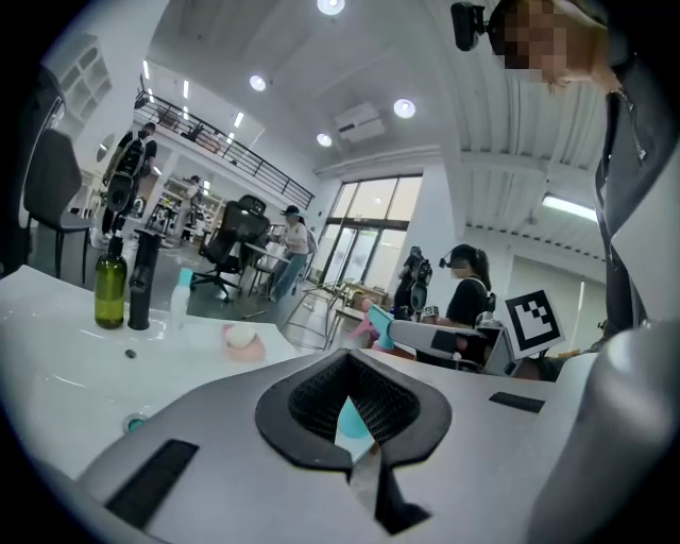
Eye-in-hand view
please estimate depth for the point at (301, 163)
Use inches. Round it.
Approximately 213 in.
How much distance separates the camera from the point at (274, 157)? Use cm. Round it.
Roughly 474 cm.
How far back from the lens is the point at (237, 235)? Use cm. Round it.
I'd estimate 141 cm.
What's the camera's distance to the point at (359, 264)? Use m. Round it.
That's 4.65 m.
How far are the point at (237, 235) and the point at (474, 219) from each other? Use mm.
About 3791 mm apart.
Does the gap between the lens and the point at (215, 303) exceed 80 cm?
yes
